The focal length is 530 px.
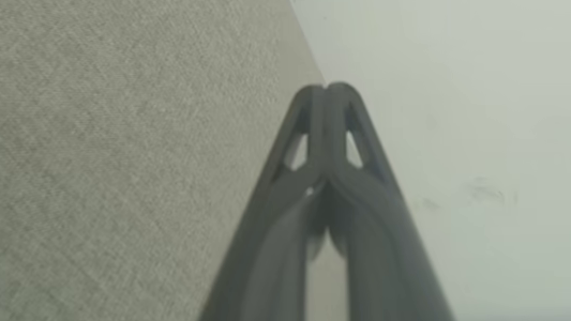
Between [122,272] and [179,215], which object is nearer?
[122,272]

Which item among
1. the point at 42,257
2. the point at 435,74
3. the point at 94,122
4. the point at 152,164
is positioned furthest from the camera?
the point at 435,74

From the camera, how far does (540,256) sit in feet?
3.309

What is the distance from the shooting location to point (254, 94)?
329mm

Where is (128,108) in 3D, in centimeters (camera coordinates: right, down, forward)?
(-6.5, -2.2, 22.7)

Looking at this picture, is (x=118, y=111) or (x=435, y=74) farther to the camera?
(x=435, y=74)

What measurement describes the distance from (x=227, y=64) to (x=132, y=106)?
3.40 inches

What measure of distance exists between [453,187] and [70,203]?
2.594ft

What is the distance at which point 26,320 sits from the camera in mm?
183

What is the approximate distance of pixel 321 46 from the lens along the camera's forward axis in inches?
28.24

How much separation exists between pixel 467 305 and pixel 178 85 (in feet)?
3.531

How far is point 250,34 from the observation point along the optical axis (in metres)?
0.339

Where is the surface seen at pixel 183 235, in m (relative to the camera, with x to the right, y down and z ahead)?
(-0.045, 0.032, 0.253)

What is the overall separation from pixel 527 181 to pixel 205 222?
29.05 inches

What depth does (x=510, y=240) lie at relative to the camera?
3.236ft

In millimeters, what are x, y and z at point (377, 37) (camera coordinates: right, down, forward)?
(125, -167, 694)

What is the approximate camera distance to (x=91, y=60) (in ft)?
0.688

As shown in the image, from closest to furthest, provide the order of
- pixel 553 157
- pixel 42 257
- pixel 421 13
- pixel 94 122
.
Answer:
pixel 42 257, pixel 94 122, pixel 421 13, pixel 553 157

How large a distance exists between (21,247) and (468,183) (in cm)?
80.6

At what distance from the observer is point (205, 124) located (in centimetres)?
27.6

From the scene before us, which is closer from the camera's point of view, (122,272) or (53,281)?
(53,281)

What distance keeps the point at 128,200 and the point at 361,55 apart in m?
0.548

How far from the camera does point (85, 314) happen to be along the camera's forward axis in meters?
0.203
